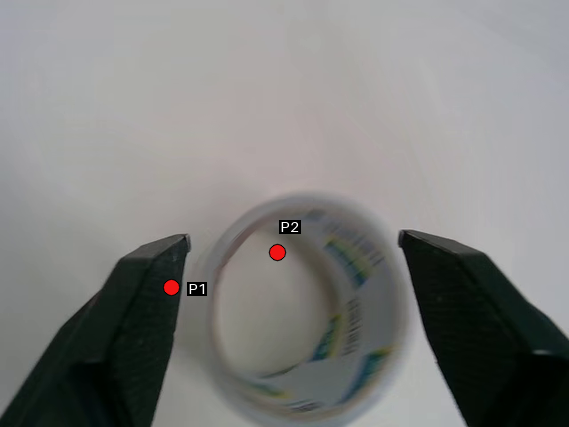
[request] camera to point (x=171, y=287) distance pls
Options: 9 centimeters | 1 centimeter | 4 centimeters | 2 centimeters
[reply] 9 centimeters
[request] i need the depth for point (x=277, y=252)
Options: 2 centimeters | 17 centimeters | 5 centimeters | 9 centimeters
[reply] 17 centimeters
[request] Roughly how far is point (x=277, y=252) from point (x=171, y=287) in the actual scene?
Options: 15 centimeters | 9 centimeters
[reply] 9 centimeters
